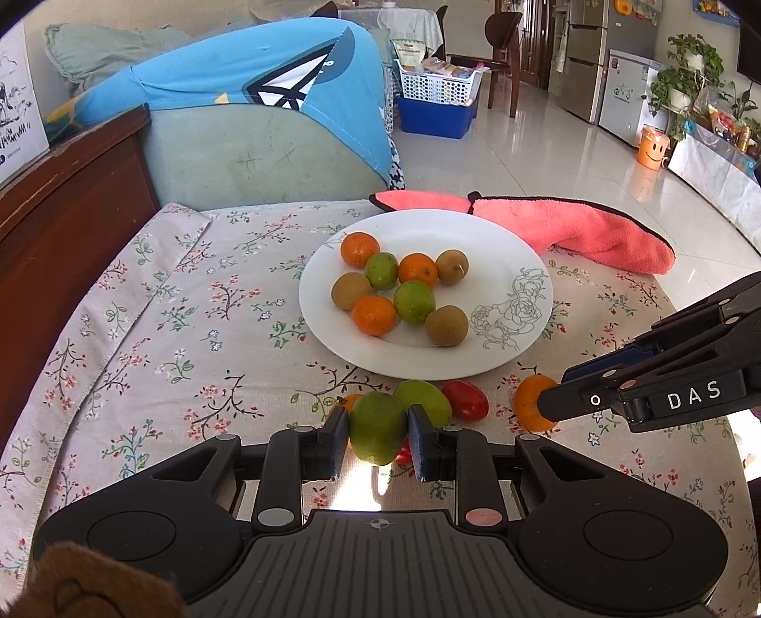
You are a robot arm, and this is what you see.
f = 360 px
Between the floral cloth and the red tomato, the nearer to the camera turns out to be the red tomato.
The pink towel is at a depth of 314 mm.
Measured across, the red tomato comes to 21 mm.
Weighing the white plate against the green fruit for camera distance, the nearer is the green fruit.
